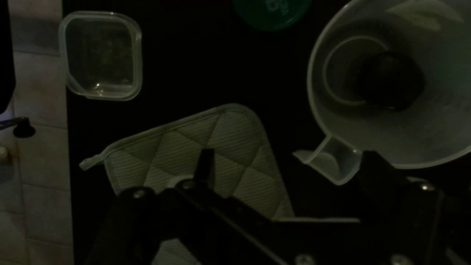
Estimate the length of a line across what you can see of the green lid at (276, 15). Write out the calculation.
Physical span ≈ 6.6 cm
Endpoints: (239, 15), (302, 15)
Span in the image = 302 - 239 = 63 px
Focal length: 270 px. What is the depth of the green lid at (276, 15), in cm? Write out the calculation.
Depth = focal length * physical span / span in the image = 270 * 6.6 / 63 = 28.3 cm
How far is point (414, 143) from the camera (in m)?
0.22
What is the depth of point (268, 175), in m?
0.32
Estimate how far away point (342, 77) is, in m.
0.29
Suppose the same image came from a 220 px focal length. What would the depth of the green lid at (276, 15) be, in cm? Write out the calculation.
Depth = focal length * physical span / span in the image = 220 * 6.6 / 63 = 23.0 cm
